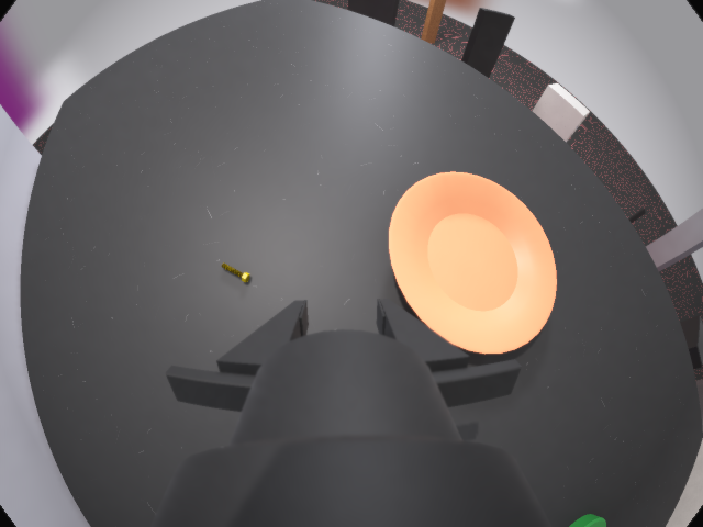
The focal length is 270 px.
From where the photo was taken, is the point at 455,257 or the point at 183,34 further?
the point at 183,34

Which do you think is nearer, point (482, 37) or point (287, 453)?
point (287, 453)

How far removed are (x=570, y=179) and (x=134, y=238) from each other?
518 millimetres

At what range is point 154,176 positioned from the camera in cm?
22.0

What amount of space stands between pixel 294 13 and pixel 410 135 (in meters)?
0.551

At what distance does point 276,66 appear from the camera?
0.307 meters

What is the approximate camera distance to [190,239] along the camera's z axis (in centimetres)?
19.5

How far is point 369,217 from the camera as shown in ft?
0.695

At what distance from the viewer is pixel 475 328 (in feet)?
0.556

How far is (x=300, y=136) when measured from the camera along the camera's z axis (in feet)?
0.802

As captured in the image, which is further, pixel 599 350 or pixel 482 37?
pixel 482 37

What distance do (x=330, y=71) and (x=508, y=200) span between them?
11.31 inches

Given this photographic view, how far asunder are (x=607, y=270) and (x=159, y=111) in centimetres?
62.9

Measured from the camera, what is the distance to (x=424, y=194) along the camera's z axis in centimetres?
20.5

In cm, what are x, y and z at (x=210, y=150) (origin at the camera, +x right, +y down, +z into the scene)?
(-14.8, -11.8, 23.4)

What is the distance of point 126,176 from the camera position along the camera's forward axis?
0.220m

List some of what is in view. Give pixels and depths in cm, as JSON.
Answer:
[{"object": "bolt", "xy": [233, 270], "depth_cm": 18.3}, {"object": "plate", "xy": [472, 261], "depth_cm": 19.9}]

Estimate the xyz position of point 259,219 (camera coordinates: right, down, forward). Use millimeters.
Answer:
(-75, -36, 206)
